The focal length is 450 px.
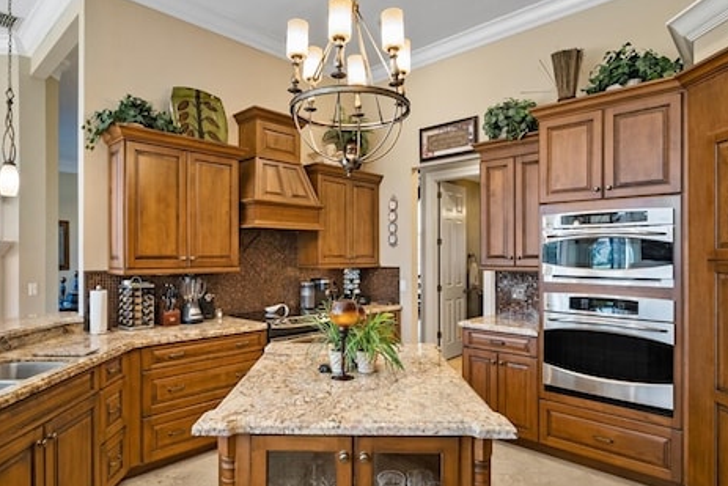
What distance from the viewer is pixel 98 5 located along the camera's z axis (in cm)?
343

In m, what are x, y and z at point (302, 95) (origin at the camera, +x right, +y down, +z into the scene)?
(-0.29, -0.67, 2.07)

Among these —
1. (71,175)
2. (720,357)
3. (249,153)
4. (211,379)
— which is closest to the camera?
(720,357)

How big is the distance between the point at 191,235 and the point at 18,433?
1.89 meters

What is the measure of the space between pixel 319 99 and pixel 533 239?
114 inches

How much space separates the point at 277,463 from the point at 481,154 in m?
3.29

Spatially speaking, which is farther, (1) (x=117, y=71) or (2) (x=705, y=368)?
(1) (x=117, y=71)

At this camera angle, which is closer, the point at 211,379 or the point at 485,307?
the point at 211,379

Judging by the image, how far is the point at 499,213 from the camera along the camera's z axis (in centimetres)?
400

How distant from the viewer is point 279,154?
4.26 metres

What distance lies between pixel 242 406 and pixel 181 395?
182 cm

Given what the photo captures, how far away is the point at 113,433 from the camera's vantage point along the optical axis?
2727 millimetres

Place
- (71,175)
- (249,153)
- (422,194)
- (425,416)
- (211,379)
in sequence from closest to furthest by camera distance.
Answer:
(425,416), (211,379), (249,153), (422,194), (71,175)

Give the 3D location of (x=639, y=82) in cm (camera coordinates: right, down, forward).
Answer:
(182, -106, 317)

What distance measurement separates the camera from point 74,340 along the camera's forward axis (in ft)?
9.47

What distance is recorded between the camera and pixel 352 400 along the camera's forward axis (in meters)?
1.74

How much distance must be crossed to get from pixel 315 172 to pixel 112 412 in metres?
2.85

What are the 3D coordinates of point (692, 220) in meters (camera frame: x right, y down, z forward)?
(1.96, -0.13, 2.85)

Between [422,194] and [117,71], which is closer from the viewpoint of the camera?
[117,71]

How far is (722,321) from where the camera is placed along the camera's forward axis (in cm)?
258

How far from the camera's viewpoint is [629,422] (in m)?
3.08

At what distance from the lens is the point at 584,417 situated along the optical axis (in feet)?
10.7

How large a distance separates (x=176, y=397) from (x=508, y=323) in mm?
2676
